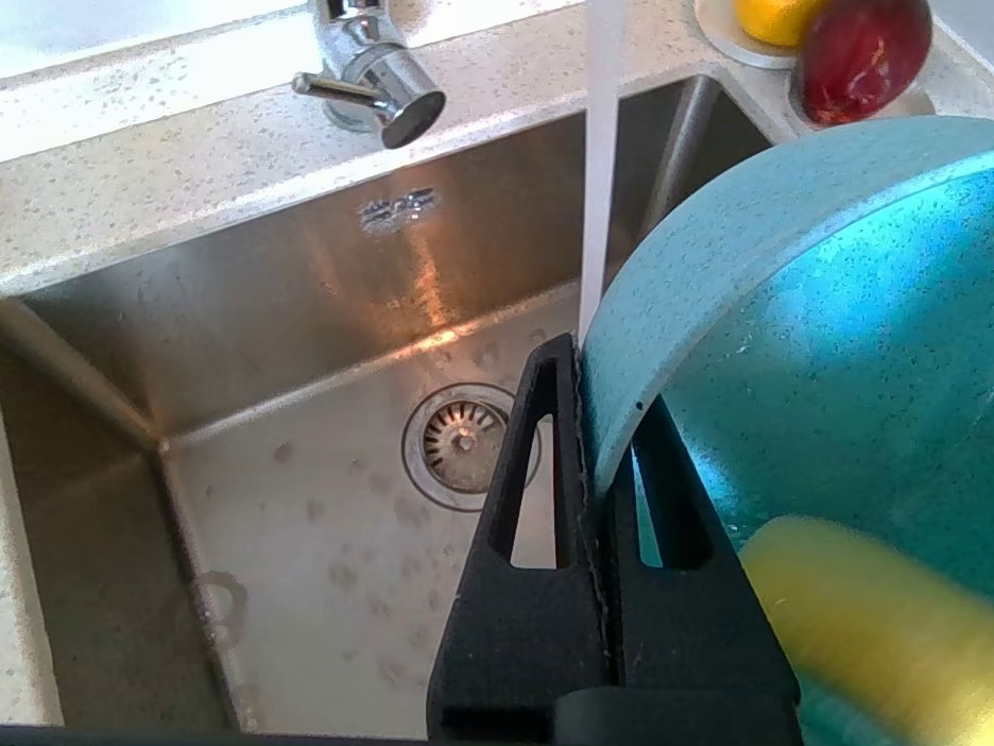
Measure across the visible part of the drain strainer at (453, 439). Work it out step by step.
True size ≈ 10.7 cm
Endpoints: (434, 501), (470, 384)
Apparent size = √((470 - 434)² + (501 - 384)²) = 122 px
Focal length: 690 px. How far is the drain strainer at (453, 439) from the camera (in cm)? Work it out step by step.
Distance from the camera = focal length × true size / apparent size = 690 × 10.7 / 122 = 60.5 cm
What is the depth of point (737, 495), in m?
0.178
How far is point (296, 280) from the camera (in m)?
0.478
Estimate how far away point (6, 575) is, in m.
0.318
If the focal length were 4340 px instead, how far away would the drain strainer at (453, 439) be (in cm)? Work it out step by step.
Distance from the camera = focal length × true size / apparent size = 4340 × 10.7 / 122 = 380.6 cm
